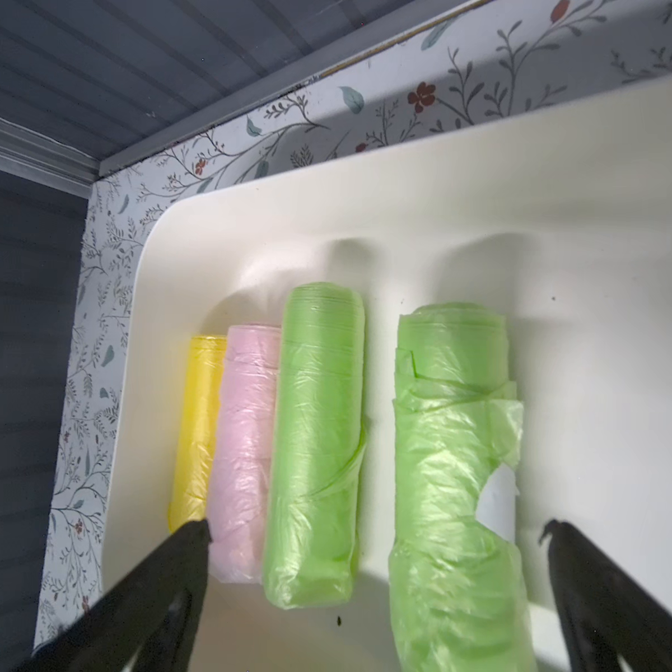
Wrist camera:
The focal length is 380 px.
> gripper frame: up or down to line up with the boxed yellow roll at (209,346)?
down
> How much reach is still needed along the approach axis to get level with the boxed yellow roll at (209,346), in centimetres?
15.8
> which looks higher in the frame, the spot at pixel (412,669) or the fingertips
the fingertips
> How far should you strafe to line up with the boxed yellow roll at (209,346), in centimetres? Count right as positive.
-11.6
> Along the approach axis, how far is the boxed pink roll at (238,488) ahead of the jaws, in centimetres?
9.2
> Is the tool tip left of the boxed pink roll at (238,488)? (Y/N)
N
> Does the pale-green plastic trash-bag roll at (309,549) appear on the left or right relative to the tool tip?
left
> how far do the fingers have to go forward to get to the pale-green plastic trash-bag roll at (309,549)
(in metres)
0.059
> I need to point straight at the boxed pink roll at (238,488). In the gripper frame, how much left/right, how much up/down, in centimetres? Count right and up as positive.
[-8.2, -8.4]
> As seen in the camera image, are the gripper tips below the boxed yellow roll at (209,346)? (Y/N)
Y
